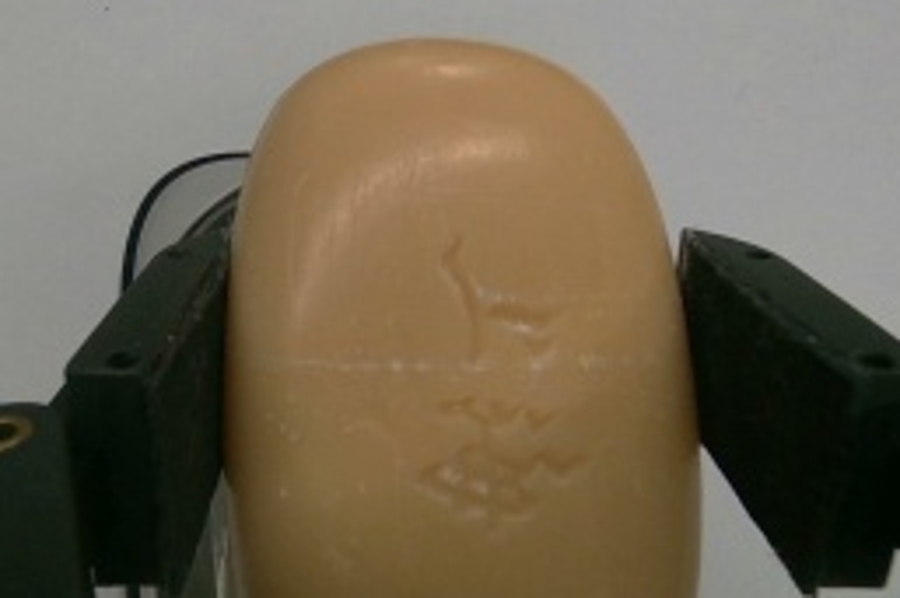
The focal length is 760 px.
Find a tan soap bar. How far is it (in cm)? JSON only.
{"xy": [464, 428], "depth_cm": 7.9}
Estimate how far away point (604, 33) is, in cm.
25.7
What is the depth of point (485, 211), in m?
0.087
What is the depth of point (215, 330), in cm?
8.7
